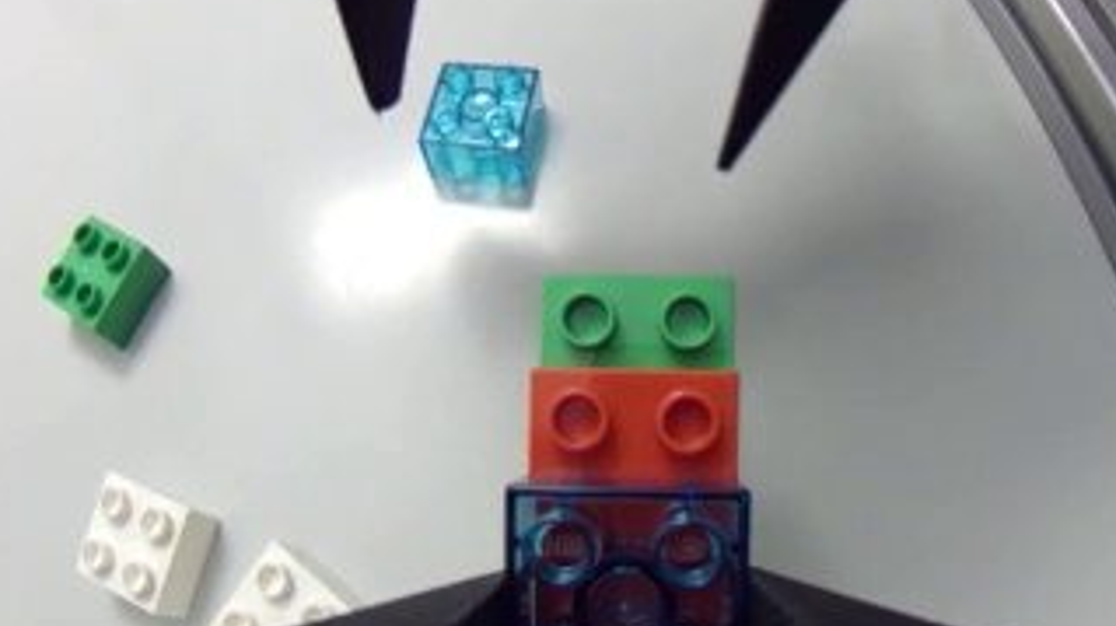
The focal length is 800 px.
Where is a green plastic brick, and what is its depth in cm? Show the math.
Position in the image: (627, 319)
Opposite edges: (544, 323), (732, 323)
Size in the image = 732 - 544 = 188 px
Physical size ~ 3.0 cm
Distance from the camera = focal length * physical size / size in the image = 800 * 3.0 / 188 = 12.8 cm
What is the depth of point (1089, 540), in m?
0.205
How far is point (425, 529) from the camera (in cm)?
20.6
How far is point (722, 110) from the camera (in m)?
0.248
